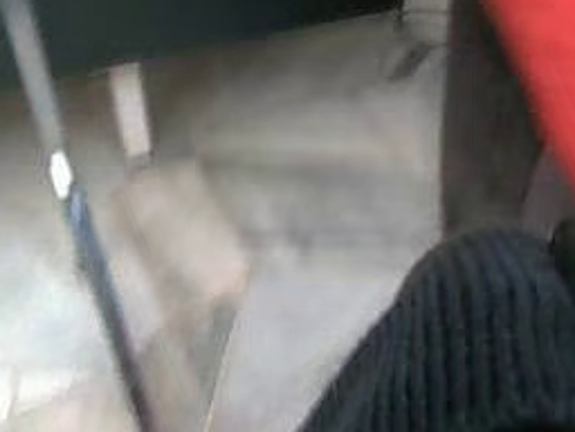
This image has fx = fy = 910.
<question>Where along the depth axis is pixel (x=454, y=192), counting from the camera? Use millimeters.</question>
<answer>About 974 millimeters.</answer>
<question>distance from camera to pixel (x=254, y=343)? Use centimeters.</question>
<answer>About 106 centimeters.</answer>
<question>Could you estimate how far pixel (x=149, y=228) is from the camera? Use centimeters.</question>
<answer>About 119 centimeters.</answer>
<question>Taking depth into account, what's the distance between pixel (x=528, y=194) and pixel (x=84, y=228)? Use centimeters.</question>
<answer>About 39 centimeters.</answer>
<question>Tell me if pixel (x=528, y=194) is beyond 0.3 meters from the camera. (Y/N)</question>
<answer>Y.</answer>
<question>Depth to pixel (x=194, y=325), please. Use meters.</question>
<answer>About 1.08 meters.</answer>
